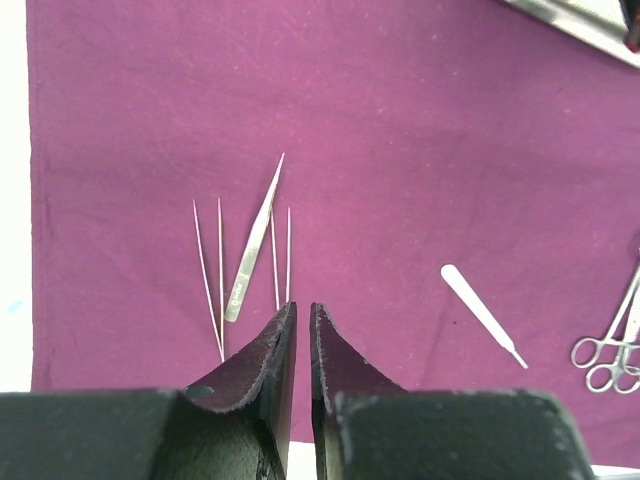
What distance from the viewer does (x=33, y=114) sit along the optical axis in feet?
0.816

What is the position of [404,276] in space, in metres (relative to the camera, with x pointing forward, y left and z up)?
(0.302, -0.060, -0.026)

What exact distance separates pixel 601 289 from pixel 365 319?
20.0cm

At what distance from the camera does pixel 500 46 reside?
0.863 ft

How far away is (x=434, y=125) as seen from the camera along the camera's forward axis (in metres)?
0.273

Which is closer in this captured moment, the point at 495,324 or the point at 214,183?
the point at 214,183

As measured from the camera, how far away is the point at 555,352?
33.3cm

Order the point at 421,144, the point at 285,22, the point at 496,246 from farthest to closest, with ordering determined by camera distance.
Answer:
the point at 496,246, the point at 421,144, the point at 285,22

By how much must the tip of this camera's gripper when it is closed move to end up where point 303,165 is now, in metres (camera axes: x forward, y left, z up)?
(0.125, 0.008, 0.079)

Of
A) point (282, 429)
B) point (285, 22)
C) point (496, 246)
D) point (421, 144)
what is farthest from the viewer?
point (496, 246)

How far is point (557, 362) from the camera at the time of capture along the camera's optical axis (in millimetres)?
337

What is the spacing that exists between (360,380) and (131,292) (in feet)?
0.841

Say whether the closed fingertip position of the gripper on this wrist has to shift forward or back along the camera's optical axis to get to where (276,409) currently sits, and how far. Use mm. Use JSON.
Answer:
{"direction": "back", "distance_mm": 56}

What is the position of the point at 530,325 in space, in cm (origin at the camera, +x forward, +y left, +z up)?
(32.4, -17.1, -6.9)

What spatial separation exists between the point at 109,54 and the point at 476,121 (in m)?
0.248

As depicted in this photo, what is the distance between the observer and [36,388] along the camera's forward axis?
297mm

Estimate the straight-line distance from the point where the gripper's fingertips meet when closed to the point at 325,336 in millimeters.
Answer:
43

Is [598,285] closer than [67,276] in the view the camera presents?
No

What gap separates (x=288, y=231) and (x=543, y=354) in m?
0.244

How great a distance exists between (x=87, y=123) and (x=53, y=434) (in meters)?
0.276

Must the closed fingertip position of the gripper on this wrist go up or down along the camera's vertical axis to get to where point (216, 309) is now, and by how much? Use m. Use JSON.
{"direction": "down", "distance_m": 0.026}

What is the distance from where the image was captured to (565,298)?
32.0 centimetres

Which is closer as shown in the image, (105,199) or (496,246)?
(105,199)

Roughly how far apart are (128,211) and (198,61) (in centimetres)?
11.2

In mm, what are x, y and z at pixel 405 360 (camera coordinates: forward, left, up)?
(322, -65, -97)

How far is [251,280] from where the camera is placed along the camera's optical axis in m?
0.292

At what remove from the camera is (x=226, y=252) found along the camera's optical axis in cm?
28.4
